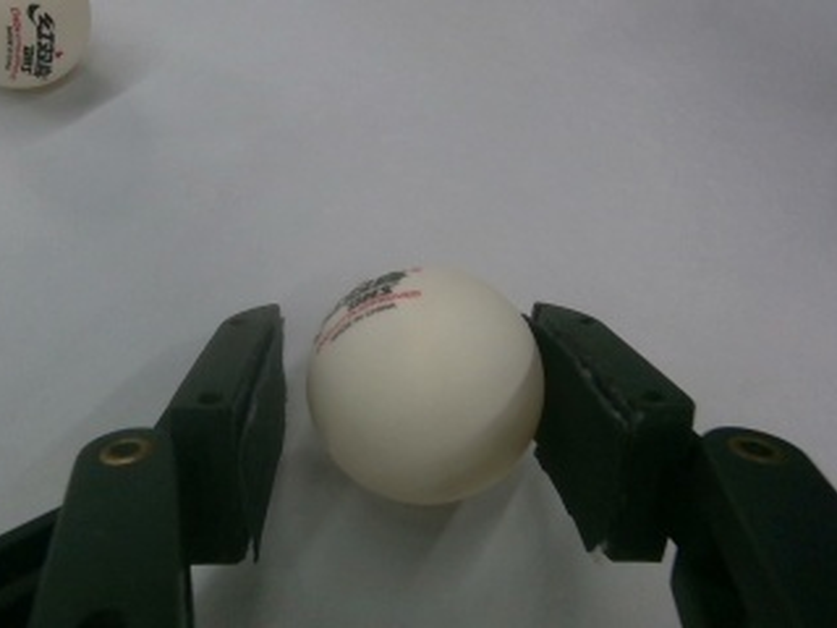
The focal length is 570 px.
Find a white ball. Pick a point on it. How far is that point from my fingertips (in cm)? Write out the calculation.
Where the fingertips would meet: at (399, 351), depth ≈ 11.4 cm
White ball: at (425, 367), depth ≈ 7.2 cm
Forward = object depth - fingertip depth = 7.2 - 11.4 = -4.2 cm
Right of the fingertips ≈ 0.0 cm
Down from the fingertips ≈ -0.1 cm
Straight-line distance = sqrt(forward^2 + right^2 + down^2) = sqrt((-4.2)^2 + 0.0^2 + (-0.1)^2) = 4.2 cm
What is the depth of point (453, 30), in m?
0.199
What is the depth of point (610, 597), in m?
0.103
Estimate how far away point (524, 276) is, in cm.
14.2
